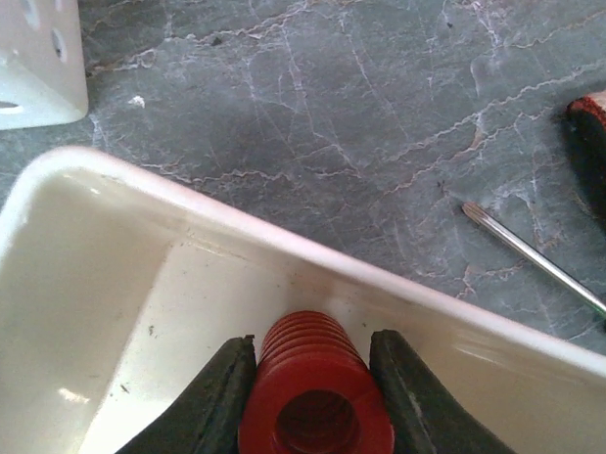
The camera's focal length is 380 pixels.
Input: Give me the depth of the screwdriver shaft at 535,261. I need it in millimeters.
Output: 136 millimeters.
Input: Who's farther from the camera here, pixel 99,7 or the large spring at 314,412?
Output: Pixel 99,7.
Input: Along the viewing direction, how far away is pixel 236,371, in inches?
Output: 2.9 inches.
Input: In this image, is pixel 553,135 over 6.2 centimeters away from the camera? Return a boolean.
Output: True
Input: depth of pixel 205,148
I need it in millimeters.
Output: 126 millimeters.
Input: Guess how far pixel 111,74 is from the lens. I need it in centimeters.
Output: 12.3 centimeters.
